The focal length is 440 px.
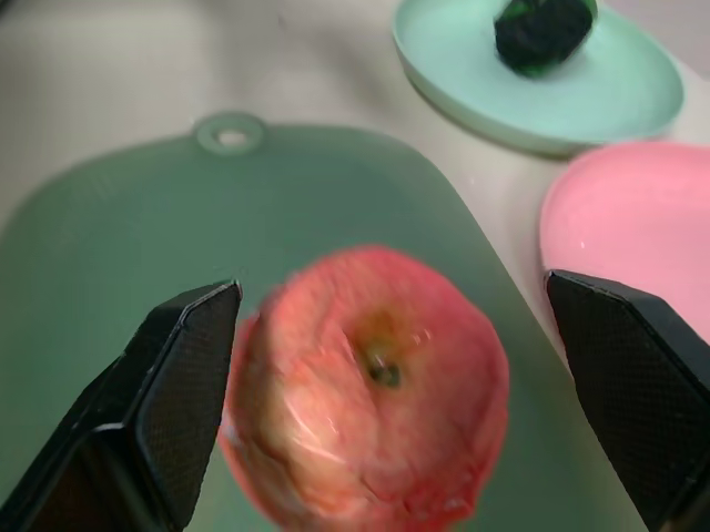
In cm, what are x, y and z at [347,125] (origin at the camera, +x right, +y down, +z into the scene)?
(-0.1, -8.1, 25.5)

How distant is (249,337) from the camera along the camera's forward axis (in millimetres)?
104

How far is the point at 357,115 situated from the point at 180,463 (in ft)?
0.757

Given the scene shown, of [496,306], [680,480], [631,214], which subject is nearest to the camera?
[680,480]

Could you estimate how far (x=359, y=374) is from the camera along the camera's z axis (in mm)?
96

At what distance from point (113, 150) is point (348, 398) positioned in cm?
19.6

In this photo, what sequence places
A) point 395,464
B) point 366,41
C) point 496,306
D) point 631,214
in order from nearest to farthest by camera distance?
point 395,464 → point 496,306 → point 631,214 → point 366,41

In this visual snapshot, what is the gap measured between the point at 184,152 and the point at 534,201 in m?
0.184

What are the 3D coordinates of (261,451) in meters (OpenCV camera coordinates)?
(-0.019, 0.040, 0.094)

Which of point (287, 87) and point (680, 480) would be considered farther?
point (287, 87)

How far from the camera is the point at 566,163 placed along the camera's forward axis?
0.832 ft

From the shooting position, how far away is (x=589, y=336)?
0.083 meters

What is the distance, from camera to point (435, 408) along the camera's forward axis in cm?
9.6

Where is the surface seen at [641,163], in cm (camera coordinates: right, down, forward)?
(16.6, -5.8, 24.7)

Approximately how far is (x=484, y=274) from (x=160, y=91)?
20.8 centimetres

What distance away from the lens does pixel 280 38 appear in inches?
11.85

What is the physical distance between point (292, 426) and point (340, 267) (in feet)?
0.132

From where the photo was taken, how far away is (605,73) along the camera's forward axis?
0.306m

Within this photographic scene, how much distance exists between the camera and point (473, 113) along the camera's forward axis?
25.3 centimetres

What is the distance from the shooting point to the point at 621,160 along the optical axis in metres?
0.247

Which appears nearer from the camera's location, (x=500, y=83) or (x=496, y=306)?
(x=496, y=306)

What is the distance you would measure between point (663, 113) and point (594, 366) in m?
0.273
